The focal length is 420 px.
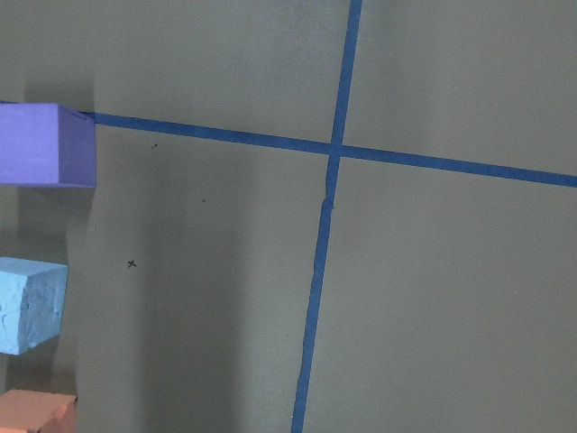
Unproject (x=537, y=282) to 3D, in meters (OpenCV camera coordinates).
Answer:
(0.223, 0.061, 0.374)

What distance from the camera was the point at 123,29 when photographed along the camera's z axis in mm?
366

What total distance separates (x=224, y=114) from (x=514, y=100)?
0.26m

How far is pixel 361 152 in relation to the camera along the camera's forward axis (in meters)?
0.37

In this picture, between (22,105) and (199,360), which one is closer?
(22,105)

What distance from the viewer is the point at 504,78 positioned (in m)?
0.37

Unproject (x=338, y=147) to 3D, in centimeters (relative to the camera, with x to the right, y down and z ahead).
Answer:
(4.3, -6.0, 37.0)

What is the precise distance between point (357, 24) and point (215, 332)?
30.1 cm

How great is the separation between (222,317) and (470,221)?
0.24 meters

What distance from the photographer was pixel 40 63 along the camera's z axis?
36.6 cm

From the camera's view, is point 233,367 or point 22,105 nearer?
point 22,105

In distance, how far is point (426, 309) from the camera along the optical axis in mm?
373

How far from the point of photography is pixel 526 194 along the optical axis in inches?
14.66

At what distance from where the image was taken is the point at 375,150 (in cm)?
37.0

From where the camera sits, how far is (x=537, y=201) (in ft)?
1.22

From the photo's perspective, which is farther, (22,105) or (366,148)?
(366,148)

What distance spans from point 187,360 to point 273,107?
0.24m

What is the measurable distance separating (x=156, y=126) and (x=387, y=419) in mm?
333

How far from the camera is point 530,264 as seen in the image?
1.226 feet

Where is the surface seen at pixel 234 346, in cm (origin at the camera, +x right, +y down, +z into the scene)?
(-4.9, 11.8, 37.2)

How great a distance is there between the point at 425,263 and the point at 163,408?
268 millimetres
